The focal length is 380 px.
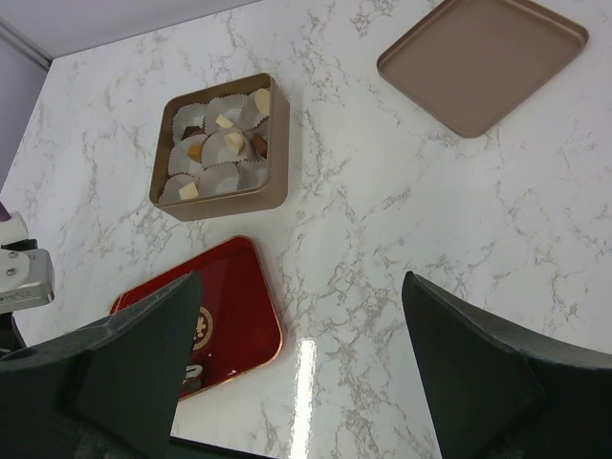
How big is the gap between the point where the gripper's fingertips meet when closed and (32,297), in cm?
23.7

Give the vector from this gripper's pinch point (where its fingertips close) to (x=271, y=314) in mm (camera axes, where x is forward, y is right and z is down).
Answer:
(301, -38, 80)

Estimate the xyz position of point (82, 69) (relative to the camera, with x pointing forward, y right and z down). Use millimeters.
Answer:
(802, -481, -350)

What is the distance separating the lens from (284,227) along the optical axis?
1.606 feet

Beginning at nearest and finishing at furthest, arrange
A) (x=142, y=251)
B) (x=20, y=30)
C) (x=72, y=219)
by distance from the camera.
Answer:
(x=142, y=251) → (x=72, y=219) → (x=20, y=30)

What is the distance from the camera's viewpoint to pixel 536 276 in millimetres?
368

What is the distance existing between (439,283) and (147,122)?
0.557 meters

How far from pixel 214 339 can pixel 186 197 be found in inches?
8.15

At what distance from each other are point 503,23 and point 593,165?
226 mm

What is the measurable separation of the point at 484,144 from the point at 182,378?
16.66 inches

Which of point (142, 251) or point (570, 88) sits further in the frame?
point (142, 251)

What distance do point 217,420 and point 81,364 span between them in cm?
41.6

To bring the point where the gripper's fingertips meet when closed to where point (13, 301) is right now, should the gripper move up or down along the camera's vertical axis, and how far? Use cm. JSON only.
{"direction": "down", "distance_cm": 3.2}

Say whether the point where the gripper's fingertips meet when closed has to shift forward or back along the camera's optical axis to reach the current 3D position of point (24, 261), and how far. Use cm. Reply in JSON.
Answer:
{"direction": "forward", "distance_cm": 12.5}

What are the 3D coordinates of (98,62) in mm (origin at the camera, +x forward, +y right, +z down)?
(789, -439, -358)

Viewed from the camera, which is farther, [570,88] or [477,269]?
[570,88]

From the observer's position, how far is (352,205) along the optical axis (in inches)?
18.33

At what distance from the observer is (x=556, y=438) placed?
6.2 centimetres

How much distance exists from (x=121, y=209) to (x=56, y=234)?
0.145 meters

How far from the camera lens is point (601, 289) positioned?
1.134 ft

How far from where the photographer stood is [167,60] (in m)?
0.704

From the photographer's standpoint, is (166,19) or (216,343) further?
(166,19)

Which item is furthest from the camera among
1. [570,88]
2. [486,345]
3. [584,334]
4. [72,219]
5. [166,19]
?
[166,19]

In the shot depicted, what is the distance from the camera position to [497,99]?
44.5cm

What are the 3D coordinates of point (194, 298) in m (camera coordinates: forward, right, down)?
(0.141, -0.042, 0.026)

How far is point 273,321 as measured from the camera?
0.445 m

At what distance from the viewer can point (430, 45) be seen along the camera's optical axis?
507 mm
